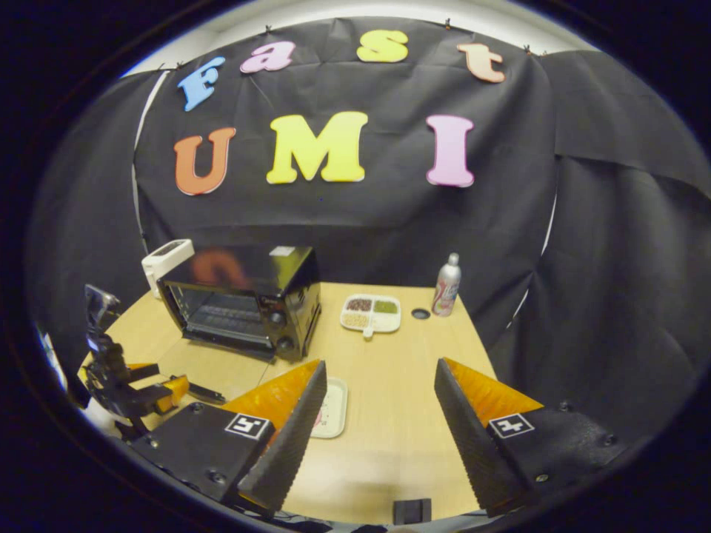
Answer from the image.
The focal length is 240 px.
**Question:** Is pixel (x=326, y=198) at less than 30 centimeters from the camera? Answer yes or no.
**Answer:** No.

